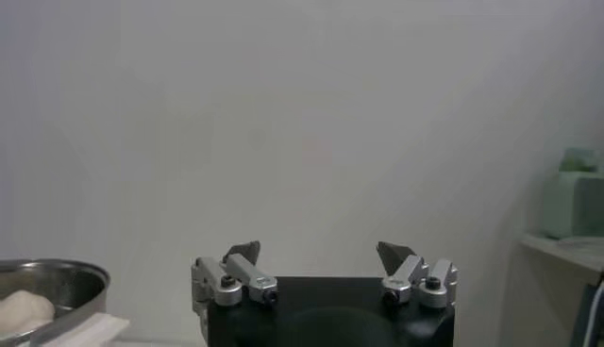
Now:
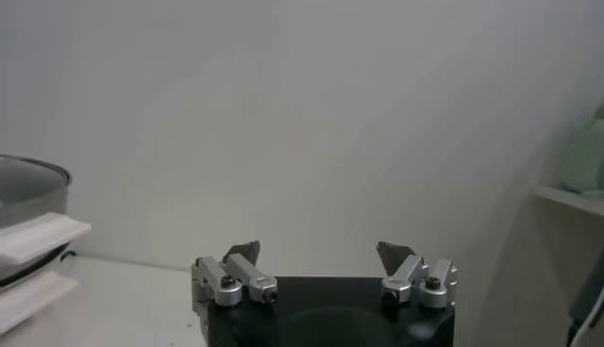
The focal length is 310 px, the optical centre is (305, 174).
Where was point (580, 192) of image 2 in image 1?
[559, 239]
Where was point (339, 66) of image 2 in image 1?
[327, 148]
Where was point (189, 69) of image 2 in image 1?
[199, 163]
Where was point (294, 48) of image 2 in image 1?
[288, 137]
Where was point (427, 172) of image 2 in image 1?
[418, 232]
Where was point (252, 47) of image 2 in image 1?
[252, 140]
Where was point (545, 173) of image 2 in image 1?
[526, 223]
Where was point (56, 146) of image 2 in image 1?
[86, 240]
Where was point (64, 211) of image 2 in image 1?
[103, 310]
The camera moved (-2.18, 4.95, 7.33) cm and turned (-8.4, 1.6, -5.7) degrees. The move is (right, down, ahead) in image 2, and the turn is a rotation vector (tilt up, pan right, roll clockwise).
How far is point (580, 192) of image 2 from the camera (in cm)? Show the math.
In image 1: (559, 239)
Lens distortion: small
Corrected for the turn = (559, 239) rotated by (8.4, -1.6, 5.7) degrees = (534, 215)
Shift in x = 534 − 580 = -46 px
Pixels from centre = 534 − 305 = 229 px
Depth = (focal length × move right − pixels from centre × move ahead) / shift = (310 × (-2.18) − 229 × 7.33) / (-46) = (-675.8 − 1678.57) / (-46) = -2354.37 / (-46) = 51.2 cm
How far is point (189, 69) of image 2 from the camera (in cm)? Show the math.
In image 1: (199, 163)
Lens distortion: small
Corrected for the turn = (199, 163) rotated by (8.4, -1.6, 5.7) degrees = (191, 105)
Shift in y = 105 − 69 = 36 px
Pixels from centre = 105 − 174 = -69 px
Depth = (focal length × move down − pixels from centre × move ahead) / shift = (310 × 4.95 − (-69) × 7.33) / 36 = (1534.5 − (-505.77)) / 36 = 2040.27 / 36 = 56.7 cm
